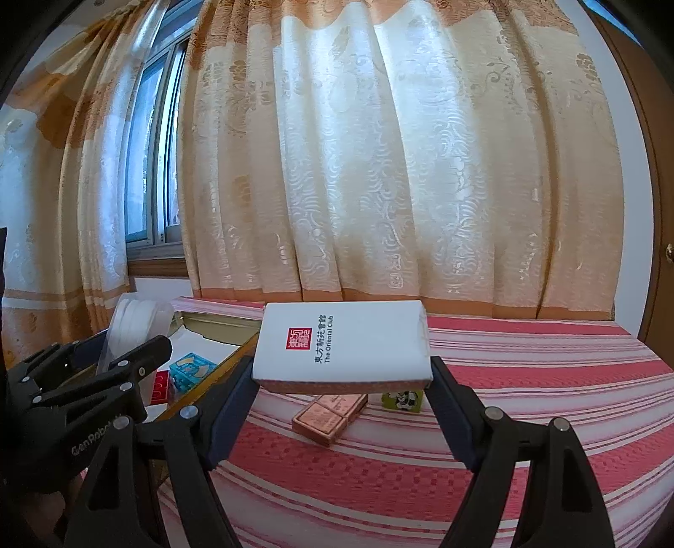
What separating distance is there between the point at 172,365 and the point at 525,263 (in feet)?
1.949

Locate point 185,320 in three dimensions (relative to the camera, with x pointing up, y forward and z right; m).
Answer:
(-0.051, 0.385, -0.265)

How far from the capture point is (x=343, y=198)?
49.3 centimetres

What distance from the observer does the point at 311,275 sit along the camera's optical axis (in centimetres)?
52.5

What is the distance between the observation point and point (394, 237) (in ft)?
1.487

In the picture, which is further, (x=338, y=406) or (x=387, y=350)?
(x=338, y=406)

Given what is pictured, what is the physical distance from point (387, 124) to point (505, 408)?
47.0 cm

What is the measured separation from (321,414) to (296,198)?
38.2cm

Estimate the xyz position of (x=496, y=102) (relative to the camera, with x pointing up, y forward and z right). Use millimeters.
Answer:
(363, 331, 300)

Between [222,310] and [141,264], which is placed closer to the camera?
[222,310]

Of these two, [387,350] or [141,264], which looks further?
[141,264]

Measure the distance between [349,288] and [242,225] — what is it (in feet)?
0.909

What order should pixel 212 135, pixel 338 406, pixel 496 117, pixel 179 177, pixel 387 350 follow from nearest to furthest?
pixel 387 350 < pixel 338 406 < pixel 496 117 < pixel 212 135 < pixel 179 177

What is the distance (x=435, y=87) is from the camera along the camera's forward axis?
347 millimetres

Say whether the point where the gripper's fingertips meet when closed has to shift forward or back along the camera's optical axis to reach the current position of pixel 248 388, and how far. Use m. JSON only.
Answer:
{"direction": "back", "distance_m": 0.032}

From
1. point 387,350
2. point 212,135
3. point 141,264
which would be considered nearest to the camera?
point 387,350

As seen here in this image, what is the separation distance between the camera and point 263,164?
471 mm

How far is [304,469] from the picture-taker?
17.2cm

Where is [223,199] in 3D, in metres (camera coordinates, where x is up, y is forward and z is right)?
(0.205, 0.515, -0.261)

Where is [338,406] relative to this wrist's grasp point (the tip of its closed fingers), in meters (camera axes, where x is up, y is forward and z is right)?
(-0.074, 0.101, -0.003)

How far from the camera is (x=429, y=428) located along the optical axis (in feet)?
0.696

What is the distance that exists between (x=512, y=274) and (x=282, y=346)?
1.579ft

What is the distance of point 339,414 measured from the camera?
0.220 meters

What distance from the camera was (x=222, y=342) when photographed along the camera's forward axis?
372 mm

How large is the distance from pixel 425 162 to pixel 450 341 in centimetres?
31.5

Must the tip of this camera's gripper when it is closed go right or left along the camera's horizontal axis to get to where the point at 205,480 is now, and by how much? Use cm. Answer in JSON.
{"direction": "left", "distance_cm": 3.4}

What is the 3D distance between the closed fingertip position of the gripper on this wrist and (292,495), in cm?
12.2
